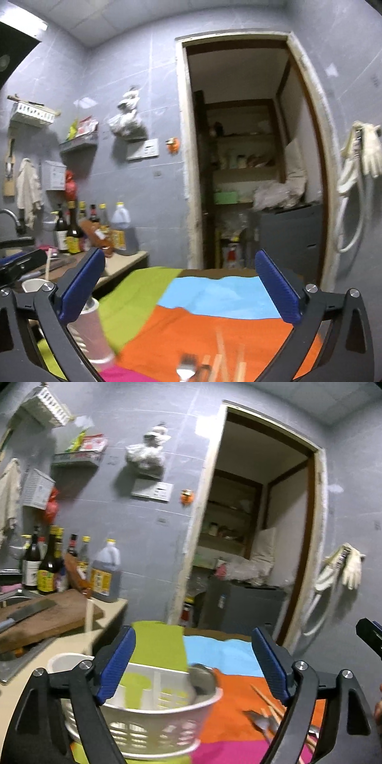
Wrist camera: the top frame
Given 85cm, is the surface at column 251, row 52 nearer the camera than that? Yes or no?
no
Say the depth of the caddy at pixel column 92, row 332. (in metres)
approx. 0.169m
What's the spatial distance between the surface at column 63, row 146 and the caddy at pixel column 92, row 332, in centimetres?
approx. 104.3cm
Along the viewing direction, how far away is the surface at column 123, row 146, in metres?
approx. 0.884m
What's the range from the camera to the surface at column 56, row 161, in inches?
approx. 33.4in
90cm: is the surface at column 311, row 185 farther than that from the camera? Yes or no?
yes
